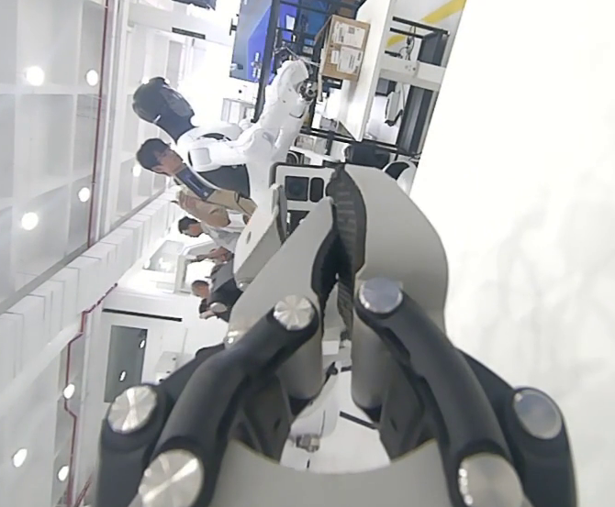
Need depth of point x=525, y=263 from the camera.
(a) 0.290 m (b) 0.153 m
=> a
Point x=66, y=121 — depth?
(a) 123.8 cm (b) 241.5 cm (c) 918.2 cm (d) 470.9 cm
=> d
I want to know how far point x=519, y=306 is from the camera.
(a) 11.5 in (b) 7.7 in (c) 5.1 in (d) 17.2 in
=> a
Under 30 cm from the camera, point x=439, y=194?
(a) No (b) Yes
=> a
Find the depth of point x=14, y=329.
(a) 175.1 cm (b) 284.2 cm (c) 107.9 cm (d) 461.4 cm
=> d
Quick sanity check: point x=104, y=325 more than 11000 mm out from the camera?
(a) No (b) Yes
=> a
